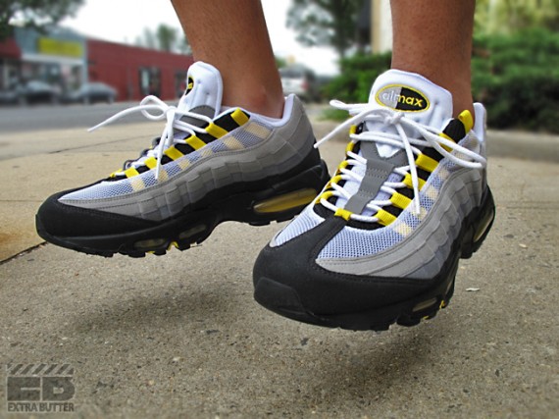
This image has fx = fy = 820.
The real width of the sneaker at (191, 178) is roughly 13.0 cm.
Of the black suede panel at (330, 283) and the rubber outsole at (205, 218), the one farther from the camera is the rubber outsole.
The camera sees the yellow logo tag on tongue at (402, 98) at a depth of 65.0 cm.
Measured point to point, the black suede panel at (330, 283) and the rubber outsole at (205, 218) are 19.3 cm apart.
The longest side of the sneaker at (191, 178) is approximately 26.2 cm.
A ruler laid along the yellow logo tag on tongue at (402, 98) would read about 4.4 cm.
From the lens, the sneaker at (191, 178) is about 72.7 cm away.
